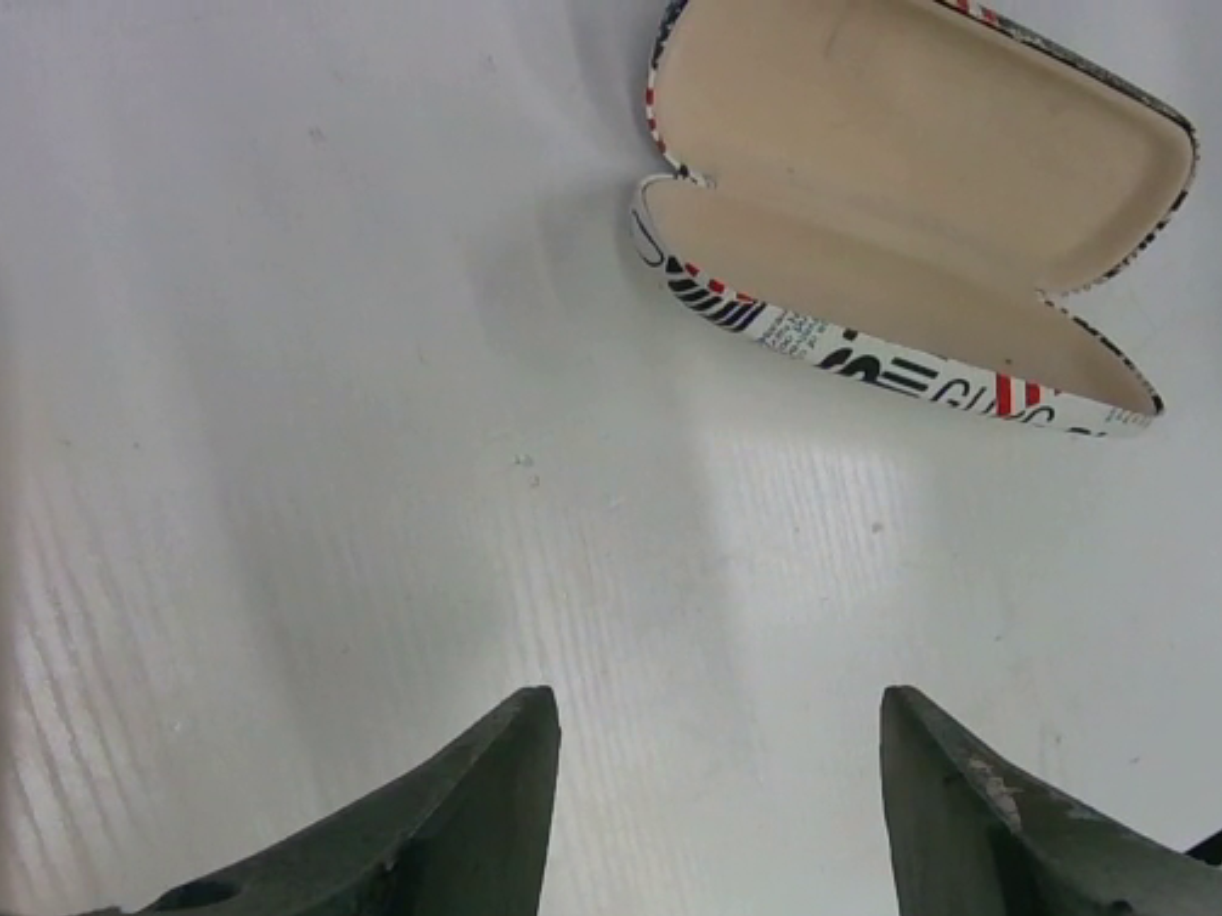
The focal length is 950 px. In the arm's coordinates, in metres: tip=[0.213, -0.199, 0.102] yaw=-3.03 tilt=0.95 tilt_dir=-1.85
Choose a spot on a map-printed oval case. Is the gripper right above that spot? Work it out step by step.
Map-printed oval case: at (904, 171)
Going straight down, the gripper lands at: (541, 653)
Gap right in the picture: about 0.098 m
Gap up in the picture: about 0.127 m
Picture right, in the arm's axes = (cos(yaw), sin(yaw)) = (cos(-3.03), sin(-3.03)) = (-0.994, -0.111)
Picture up, in the arm's axes = (-sin(yaw), cos(yaw)) = (0.111, -0.994)
Move = gap right * picture right + gap up * picture up = 0.098 * (-0.994, -0.111) + 0.127 * (0.111, -0.994) = (-0.083, -0.137) m
Target = tip + move = (0.213, -0.199) + (-0.083, -0.137) = (0.130, -0.336) m
Distance to move = sqrt((-0.083)^2 + (-0.137)^2) = 0.160 m
Lined up (within 0.02 m)? 0.160 >= 0.02, so no
